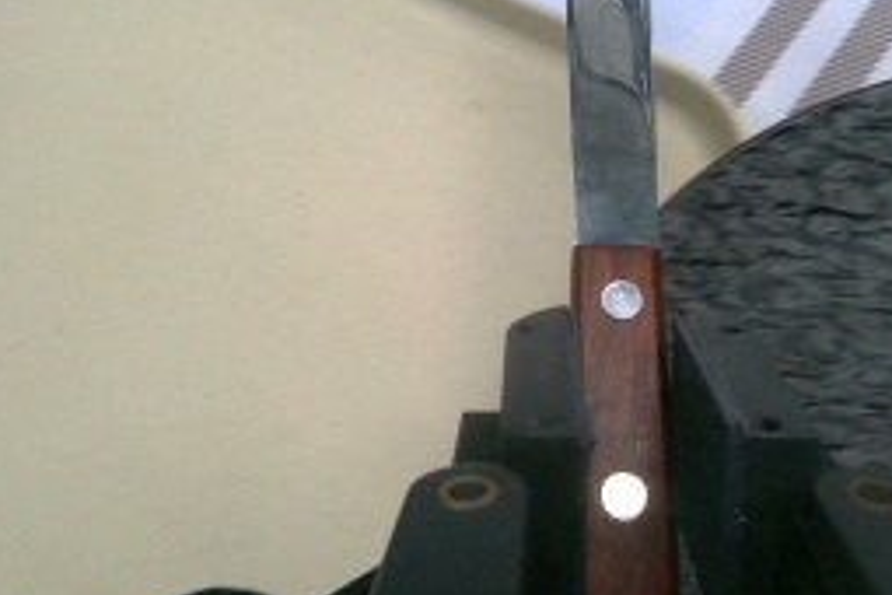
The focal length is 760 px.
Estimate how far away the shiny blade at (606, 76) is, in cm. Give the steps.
Actual size ≈ 1.1 cm
Endpoints: (573, 78), (650, 75)
Size in the image = sqrt((650 - 573)^2 + (78 - 75)^2) = 77 px
Depth = focal length * actual size / size in the image = 760 * 1.1 / 77 = 10.9 cm
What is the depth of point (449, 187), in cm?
20.1
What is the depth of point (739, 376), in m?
0.08
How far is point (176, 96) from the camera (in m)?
0.23
